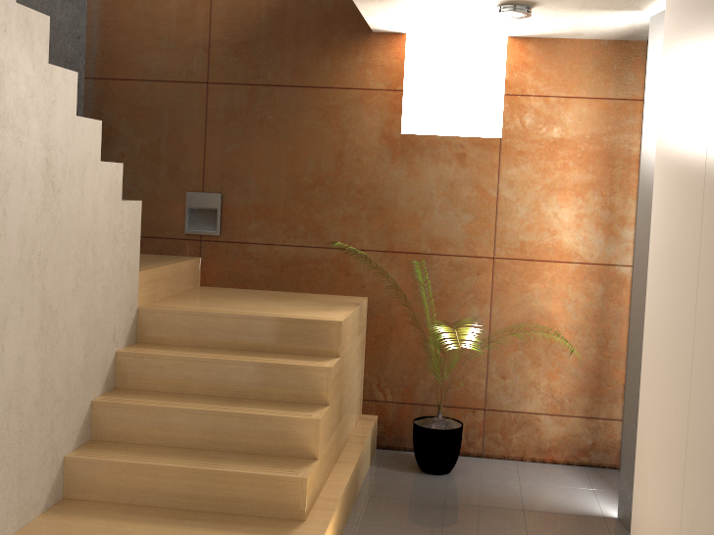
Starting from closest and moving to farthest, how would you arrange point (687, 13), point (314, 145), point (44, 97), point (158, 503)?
point (687, 13) → point (44, 97) → point (158, 503) → point (314, 145)

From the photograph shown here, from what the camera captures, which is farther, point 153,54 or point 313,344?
point 153,54

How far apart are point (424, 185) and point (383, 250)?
460 millimetres

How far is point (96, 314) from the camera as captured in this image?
3.97 m

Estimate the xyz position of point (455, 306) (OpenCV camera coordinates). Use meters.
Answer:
(0.59, 0.23, 5.23)

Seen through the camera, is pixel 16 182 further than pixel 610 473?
No

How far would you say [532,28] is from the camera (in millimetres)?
4784

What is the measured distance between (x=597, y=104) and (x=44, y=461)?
3489 millimetres

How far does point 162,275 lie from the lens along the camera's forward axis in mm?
4771

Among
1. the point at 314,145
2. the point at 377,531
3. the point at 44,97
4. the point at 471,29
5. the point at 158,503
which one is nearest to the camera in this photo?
the point at 44,97

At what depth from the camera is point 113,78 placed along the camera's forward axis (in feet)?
17.7

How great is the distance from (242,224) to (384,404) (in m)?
1.40

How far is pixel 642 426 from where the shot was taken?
11.3 ft

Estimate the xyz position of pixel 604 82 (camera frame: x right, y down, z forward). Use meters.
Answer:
(1.45, -1.08, 5.00)

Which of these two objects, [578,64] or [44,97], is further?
[578,64]

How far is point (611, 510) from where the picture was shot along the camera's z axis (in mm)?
4509

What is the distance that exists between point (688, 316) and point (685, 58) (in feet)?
3.06

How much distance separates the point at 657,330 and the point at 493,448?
7.21 ft

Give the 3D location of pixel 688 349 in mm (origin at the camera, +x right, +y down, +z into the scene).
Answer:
(1071, 265, 2801)

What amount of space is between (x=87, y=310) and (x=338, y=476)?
4.61ft

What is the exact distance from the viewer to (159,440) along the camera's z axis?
3963 millimetres

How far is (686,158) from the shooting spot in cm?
295

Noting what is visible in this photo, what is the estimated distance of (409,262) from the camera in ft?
17.2
